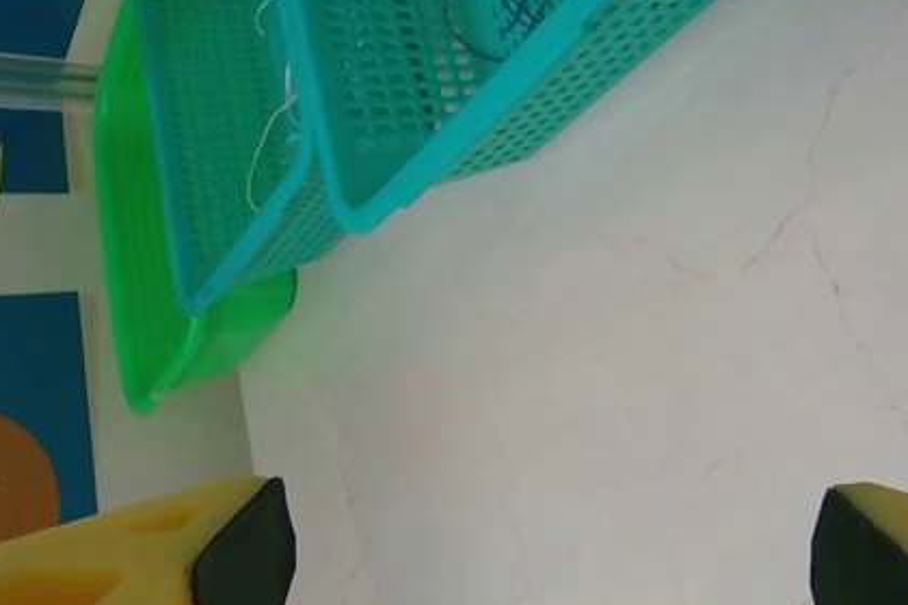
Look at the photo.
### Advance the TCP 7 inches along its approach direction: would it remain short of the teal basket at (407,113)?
yes

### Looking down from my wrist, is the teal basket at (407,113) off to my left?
yes

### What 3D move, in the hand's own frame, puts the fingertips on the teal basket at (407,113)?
3.0 inches to the left, 3.3 inches down, 14.4 inches forward

